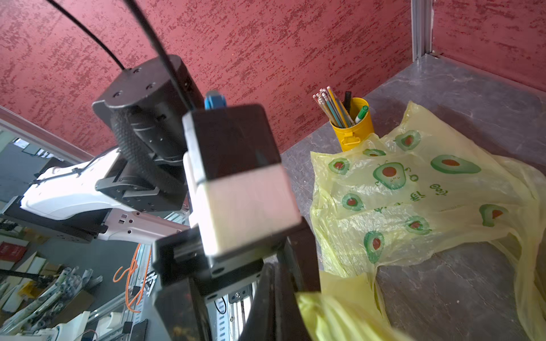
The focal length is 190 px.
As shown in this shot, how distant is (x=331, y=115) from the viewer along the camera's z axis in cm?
46.5

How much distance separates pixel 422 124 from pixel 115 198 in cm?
52.4

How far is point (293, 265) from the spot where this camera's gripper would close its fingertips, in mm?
35

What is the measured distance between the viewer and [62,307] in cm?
217.8

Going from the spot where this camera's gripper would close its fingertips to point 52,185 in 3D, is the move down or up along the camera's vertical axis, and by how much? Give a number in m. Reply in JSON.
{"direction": "up", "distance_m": 0.029}

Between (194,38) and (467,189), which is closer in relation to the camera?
(467,189)

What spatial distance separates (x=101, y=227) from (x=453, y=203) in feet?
2.053

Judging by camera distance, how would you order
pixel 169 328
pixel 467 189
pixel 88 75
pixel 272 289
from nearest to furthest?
pixel 272 289, pixel 169 328, pixel 467 189, pixel 88 75

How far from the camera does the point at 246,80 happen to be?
0.555 metres

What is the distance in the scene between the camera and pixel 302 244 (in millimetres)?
126

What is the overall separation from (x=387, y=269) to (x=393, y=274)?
11 millimetres

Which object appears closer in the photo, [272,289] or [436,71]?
[272,289]

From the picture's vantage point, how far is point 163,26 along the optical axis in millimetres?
436

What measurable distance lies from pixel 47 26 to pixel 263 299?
0.645 m

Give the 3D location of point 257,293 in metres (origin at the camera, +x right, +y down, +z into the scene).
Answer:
(-0.005, 0.045, 0.074)

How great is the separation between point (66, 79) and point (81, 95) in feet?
0.128

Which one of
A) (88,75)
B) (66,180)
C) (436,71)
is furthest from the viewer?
(436,71)

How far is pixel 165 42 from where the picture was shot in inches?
17.96

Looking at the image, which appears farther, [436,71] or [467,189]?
[436,71]

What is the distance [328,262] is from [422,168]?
266 mm

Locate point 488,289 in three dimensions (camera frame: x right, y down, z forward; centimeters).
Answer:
(33.3, 17.5, 29.1)

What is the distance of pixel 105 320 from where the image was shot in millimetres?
729

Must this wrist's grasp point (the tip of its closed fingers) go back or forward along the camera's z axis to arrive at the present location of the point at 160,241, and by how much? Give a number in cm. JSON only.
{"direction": "forward", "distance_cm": 2.6}

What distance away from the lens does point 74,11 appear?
39.0cm

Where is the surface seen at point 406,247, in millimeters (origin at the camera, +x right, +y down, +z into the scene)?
(258, 141, 361)

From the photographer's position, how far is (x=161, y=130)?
0.454 ft

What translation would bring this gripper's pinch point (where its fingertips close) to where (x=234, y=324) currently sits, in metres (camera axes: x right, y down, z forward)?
(-0.085, 0.306, 0.367)
